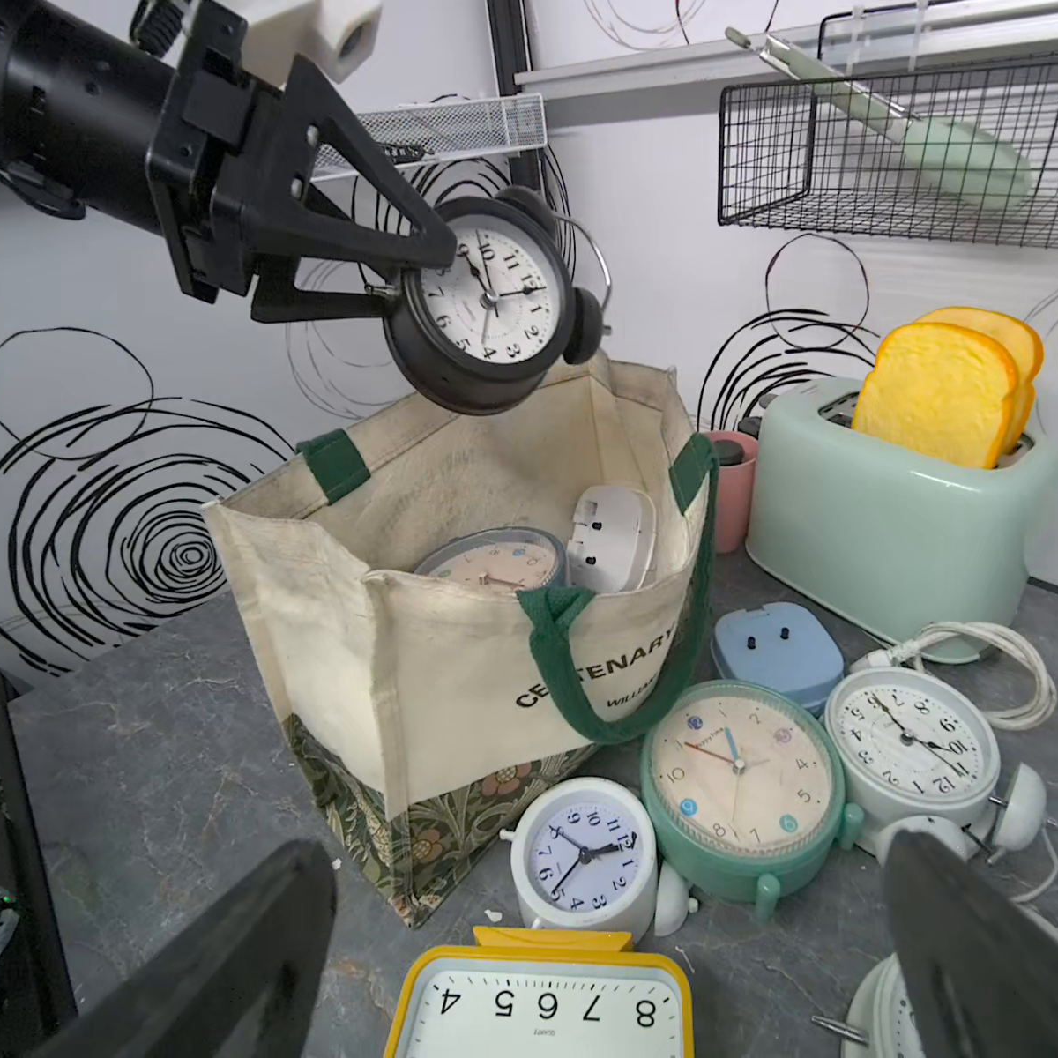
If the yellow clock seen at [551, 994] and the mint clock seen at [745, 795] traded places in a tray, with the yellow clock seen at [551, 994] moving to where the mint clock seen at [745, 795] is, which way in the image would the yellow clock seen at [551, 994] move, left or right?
Right.
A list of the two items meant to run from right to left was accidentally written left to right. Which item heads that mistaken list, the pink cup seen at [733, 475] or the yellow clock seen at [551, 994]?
The yellow clock.
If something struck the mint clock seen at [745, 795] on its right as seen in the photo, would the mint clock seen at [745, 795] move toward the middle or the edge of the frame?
The middle.
